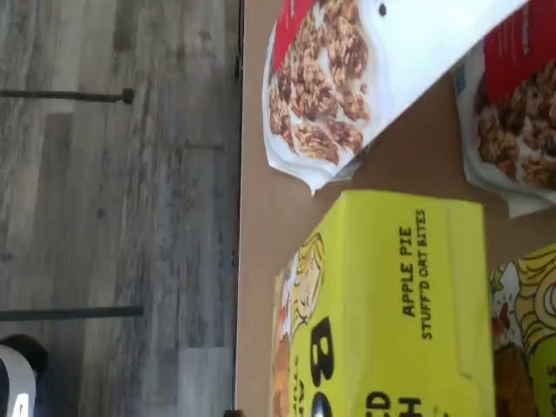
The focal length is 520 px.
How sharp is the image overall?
Slightly soft, but large print is readable

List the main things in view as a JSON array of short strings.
["yellow-green oat bites boxes", "white and red packages with granola pictures", "tan surface", "grey wood-look floor", "dark bars"]

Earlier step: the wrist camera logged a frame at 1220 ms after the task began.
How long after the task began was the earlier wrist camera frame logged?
The frame was logged 1220 ms after the task began.

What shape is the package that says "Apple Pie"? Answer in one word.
Rectangular

Which is more close to camera, the tan board at column 261, row 216 or the green box at column 390, row 305?
green box

